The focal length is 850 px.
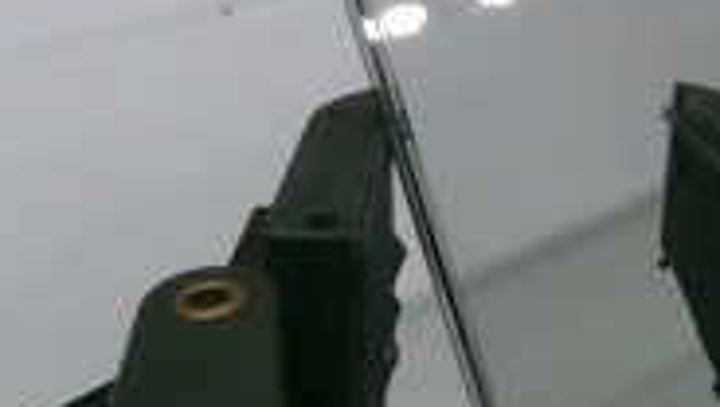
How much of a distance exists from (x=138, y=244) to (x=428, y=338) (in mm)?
65

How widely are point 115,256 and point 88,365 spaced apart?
0.026 meters

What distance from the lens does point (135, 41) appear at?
233 mm

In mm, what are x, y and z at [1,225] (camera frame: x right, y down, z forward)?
(-76, 4, 190)

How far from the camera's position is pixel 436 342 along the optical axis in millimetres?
176

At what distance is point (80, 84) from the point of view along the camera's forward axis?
0.220 meters

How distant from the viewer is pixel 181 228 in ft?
0.628

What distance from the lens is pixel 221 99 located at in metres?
0.219

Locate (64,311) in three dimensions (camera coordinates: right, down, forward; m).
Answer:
(-0.058, 0.021, 0.176)

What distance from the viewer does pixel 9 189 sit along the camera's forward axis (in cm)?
19.6

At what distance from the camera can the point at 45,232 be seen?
0.619ft

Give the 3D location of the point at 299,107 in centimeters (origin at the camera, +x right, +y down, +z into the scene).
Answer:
(-1.5, -2.5, 22.0)

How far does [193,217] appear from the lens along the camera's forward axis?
0.636ft

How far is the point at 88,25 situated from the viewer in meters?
0.235
